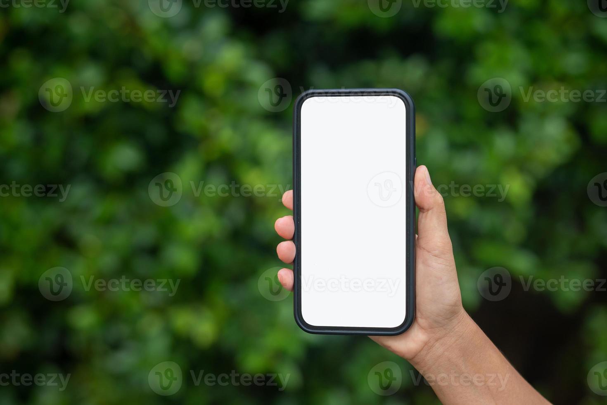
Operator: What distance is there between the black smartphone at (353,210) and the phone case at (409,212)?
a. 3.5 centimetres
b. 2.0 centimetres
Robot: a. 3.5 centimetres
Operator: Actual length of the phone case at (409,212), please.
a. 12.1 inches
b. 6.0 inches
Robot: b. 6.0 inches
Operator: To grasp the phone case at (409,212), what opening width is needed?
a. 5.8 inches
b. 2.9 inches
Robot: b. 2.9 inches
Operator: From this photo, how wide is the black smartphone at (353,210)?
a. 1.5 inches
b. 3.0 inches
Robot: b. 3.0 inches
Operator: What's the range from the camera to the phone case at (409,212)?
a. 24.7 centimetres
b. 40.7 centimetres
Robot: b. 40.7 centimetres
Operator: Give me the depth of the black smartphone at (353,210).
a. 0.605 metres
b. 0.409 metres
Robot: b. 0.409 metres
